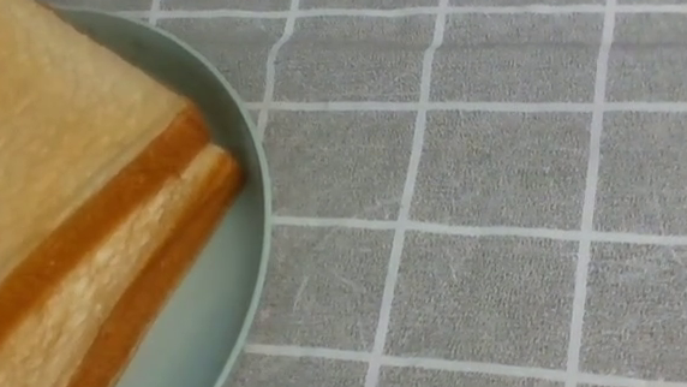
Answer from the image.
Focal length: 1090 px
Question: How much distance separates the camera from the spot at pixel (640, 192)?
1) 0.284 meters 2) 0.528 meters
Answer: 1) 0.284 meters

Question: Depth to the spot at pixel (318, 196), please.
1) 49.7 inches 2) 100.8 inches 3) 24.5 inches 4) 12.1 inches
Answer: 4) 12.1 inches

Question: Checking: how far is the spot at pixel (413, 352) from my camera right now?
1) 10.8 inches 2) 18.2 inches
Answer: 1) 10.8 inches

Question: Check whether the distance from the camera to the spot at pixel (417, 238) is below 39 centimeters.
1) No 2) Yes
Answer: 2) Yes

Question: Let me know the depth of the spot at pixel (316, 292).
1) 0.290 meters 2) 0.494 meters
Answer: 1) 0.290 meters

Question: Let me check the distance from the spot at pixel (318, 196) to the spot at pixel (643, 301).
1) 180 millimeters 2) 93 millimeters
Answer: 2) 93 millimeters

